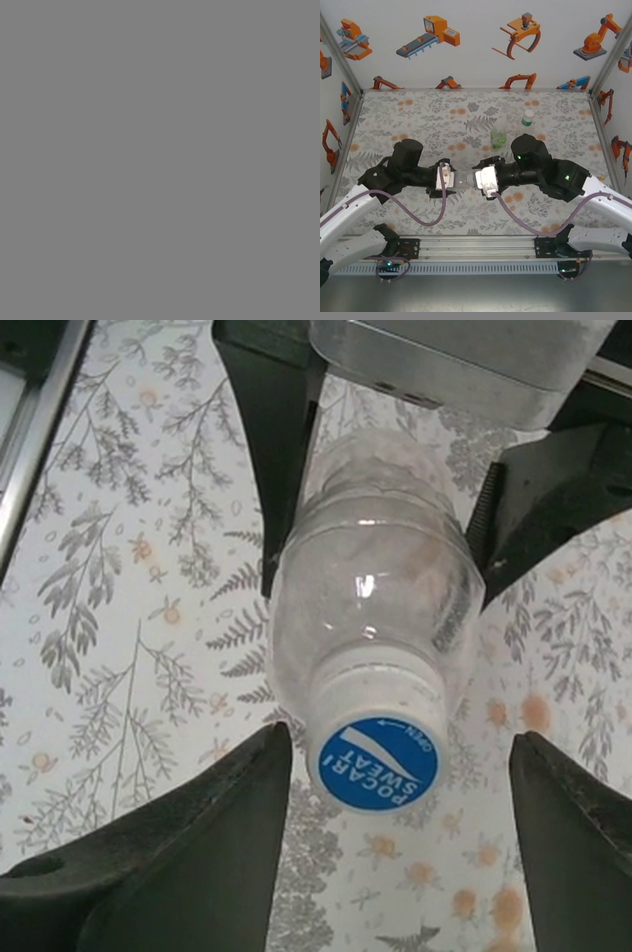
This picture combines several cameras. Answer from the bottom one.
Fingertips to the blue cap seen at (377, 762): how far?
about 1 centimeter
